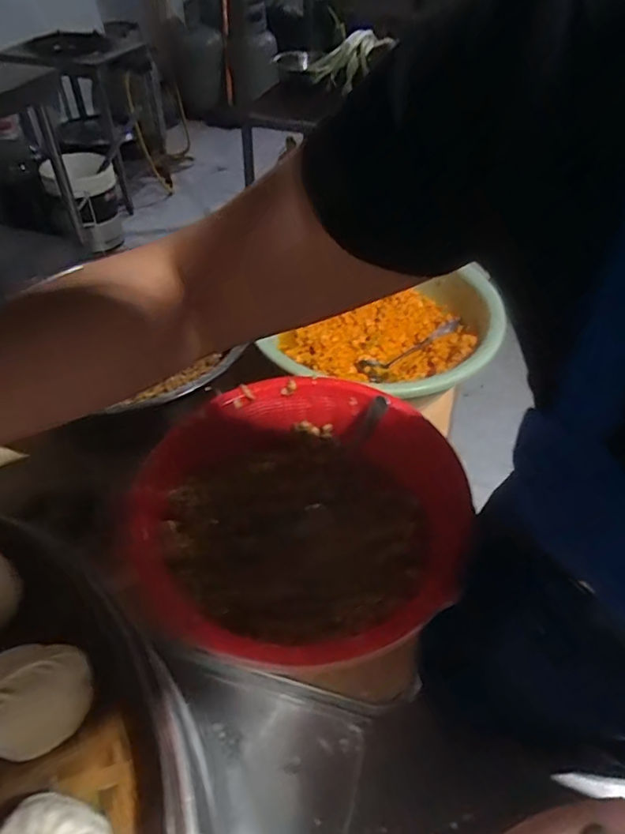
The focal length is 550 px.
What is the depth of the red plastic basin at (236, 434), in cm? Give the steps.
Edges: (126, 515), (474, 515)
Actual span ≈ 36.1 cm
Span in the image = 474 − 126 = 348 px
Distance from the camera = focal length × actual span ÷ span in the image = 550 × 36.1 ÷ 348 = 57.1 cm
